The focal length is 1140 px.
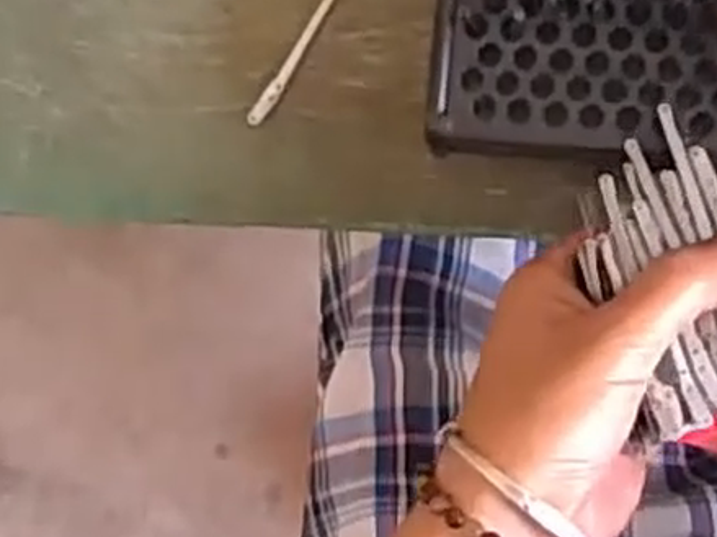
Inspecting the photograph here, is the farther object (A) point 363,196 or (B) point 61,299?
(B) point 61,299

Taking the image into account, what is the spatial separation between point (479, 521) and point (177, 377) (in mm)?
837

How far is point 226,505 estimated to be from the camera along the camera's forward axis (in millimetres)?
1123

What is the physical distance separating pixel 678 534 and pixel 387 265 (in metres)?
0.173

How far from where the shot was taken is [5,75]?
1.554ft

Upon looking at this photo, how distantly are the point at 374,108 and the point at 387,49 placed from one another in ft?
0.079

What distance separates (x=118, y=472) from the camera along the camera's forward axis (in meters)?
1.146

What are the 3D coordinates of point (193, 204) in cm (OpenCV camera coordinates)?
(-6.7, -2.6, 46.3)

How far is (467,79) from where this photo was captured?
0.380 m

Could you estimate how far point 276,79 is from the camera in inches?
17.82

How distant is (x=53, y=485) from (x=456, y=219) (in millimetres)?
824

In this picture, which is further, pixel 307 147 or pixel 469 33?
pixel 307 147

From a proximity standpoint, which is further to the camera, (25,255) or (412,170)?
(25,255)

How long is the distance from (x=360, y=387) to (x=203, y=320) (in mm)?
617

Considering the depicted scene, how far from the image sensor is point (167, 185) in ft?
1.524

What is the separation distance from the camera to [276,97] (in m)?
0.454

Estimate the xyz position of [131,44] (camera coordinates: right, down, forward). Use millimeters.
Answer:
(-93, -91, 467)

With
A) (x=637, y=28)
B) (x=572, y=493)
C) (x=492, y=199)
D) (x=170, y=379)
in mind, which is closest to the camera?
(x=572, y=493)

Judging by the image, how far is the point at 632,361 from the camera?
1.076 feet

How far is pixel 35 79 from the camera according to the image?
1.553 ft

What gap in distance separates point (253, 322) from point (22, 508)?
30.8 centimetres

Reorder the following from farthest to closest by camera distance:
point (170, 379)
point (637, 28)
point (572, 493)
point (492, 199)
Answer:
point (170, 379) > point (492, 199) > point (637, 28) > point (572, 493)

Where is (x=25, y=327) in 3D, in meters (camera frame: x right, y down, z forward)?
(-0.337, 0.059, 1.154)
